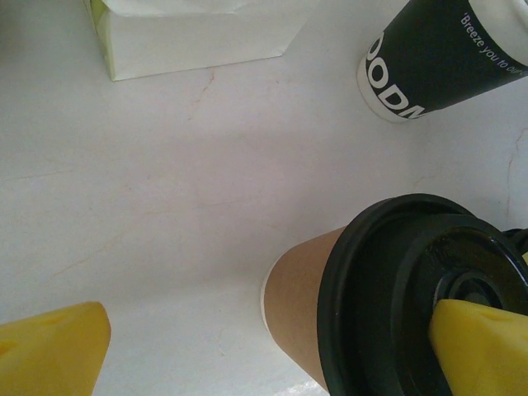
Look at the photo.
Would a gripper entering from the right border of the photo reach the white paper bag at pixel <149, 37> sooner than one entering from the left border?
Options: yes | no
no
To remove the part of the white paper bag at pixel <149, 37> from the shot by discarding one half, right or left, which half goes?
Options: left | right
left
